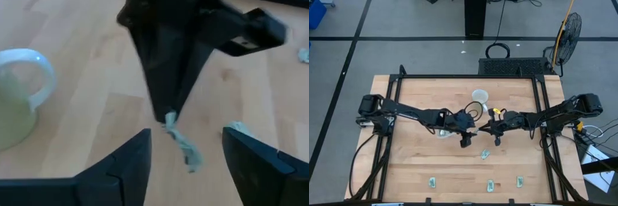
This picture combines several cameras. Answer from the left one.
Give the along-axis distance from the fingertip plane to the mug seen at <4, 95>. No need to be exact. 7 centimeters
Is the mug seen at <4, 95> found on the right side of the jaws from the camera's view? No
